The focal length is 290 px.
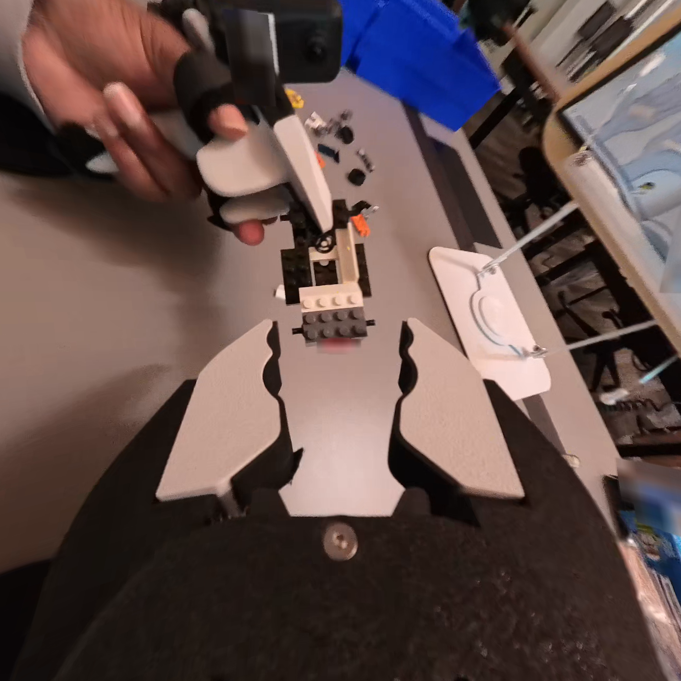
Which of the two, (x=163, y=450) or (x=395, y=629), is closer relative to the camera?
(x=395, y=629)

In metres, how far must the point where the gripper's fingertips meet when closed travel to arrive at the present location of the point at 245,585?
0.111

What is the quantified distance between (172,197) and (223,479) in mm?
194

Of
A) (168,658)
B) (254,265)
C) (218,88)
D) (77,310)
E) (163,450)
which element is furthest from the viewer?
(254,265)

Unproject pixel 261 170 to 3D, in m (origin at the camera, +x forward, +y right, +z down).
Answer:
(0.149, -0.041, -0.088)

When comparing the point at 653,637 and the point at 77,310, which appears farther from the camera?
the point at 653,637

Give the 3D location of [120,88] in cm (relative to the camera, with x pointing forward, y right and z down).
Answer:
(13.5, -10.4, -11.9)

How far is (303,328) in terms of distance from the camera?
0.144 metres

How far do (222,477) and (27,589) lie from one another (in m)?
0.148

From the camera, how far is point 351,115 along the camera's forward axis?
42.4 cm

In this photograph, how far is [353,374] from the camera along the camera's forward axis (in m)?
0.263

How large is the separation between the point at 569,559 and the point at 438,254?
39.9 cm

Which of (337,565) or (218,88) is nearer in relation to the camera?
(337,565)

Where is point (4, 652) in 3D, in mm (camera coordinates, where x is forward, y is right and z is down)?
(112, -132, 122)

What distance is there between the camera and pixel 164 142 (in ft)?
0.514

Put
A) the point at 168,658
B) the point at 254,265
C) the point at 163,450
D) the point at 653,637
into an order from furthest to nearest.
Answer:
1. the point at 653,637
2. the point at 254,265
3. the point at 163,450
4. the point at 168,658

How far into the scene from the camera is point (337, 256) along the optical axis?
0.159m

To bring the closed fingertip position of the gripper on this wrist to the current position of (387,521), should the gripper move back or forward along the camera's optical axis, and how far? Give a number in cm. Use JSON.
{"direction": "back", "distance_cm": 9.1}

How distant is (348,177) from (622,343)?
2275 mm

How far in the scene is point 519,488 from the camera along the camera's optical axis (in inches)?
2.42

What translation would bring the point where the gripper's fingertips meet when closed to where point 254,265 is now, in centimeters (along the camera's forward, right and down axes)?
(11.3, -7.7, -6.0)

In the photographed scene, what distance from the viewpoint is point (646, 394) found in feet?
8.036

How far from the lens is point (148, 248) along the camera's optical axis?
21.8 cm

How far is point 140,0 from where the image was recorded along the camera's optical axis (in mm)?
315

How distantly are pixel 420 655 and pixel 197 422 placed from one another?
0.213ft

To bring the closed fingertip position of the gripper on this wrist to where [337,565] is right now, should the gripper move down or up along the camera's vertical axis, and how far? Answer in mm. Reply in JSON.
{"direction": "down", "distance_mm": 45}
